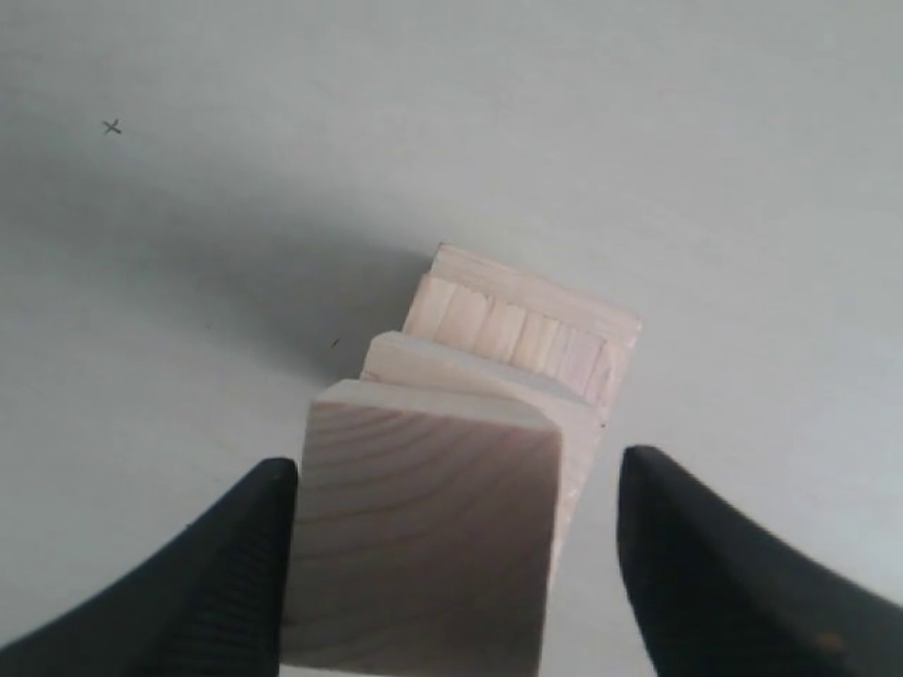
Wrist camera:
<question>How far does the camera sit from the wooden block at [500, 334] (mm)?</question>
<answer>192 mm.</answer>
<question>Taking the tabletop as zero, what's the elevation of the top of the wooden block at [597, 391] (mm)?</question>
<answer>139 mm.</answer>
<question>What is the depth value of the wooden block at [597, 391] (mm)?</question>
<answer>192 mm.</answer>
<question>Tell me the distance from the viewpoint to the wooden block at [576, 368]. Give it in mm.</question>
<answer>192 mm.</answer>
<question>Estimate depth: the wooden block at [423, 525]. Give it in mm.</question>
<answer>100 mm.</answer>
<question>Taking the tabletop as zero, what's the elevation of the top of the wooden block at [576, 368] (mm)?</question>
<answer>139 mm.</answer>
